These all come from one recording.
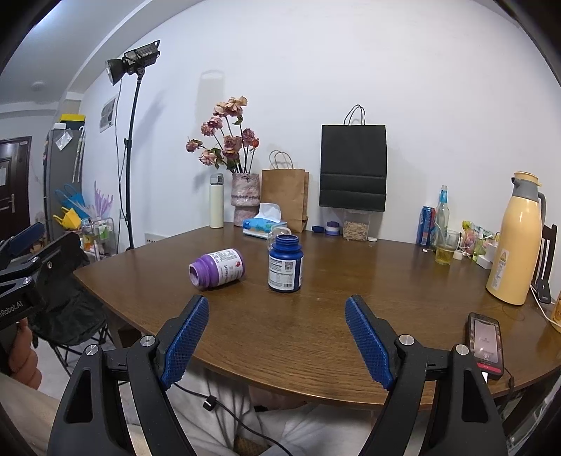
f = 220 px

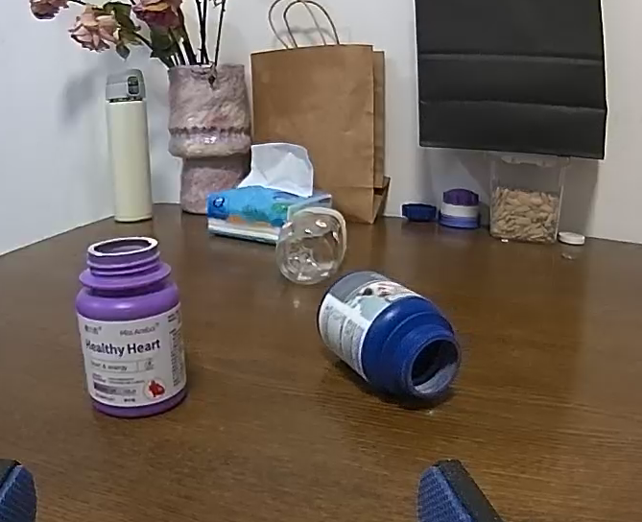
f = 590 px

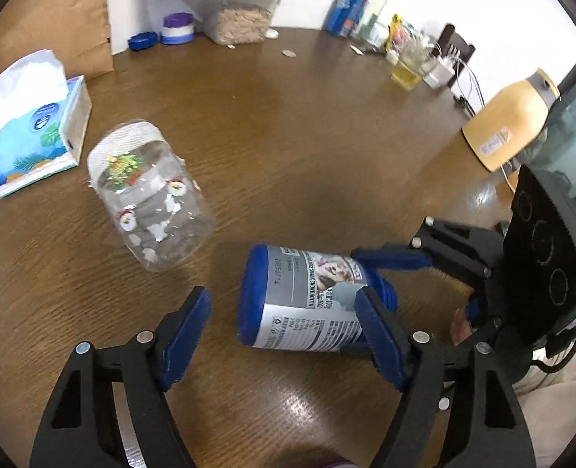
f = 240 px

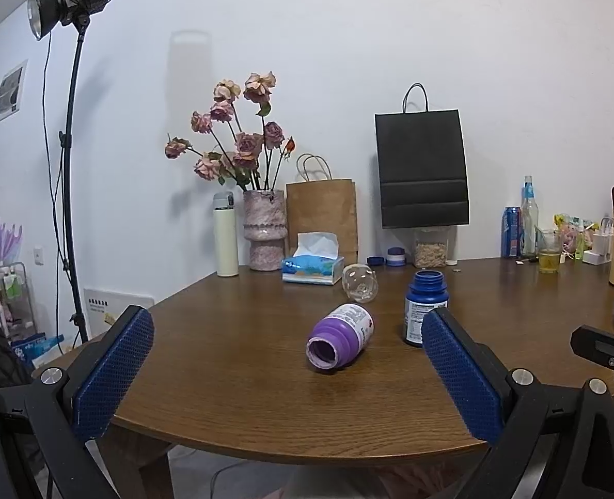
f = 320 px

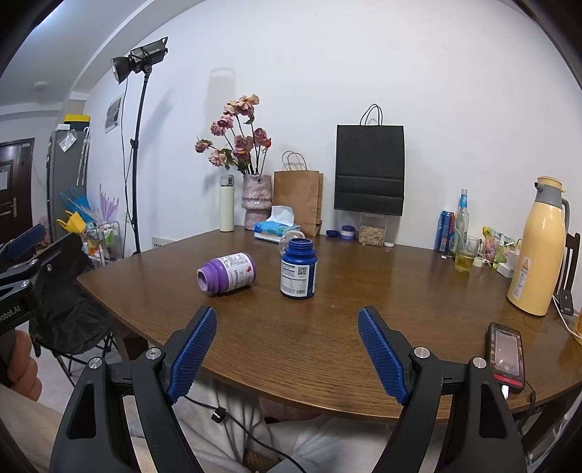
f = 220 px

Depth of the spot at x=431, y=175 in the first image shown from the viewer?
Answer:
approx. 71.7 centimetres
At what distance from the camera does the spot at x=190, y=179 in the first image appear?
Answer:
approx. 113.8 centimetres
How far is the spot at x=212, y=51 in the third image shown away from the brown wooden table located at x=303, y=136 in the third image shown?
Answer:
approx. 22.6 centimetres
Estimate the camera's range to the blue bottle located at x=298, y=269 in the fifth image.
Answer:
approx. 36.9 centimetres
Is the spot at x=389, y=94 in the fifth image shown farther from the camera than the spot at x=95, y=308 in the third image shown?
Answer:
yes
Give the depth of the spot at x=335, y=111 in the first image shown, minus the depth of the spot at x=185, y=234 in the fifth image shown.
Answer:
-46.7 centimetres
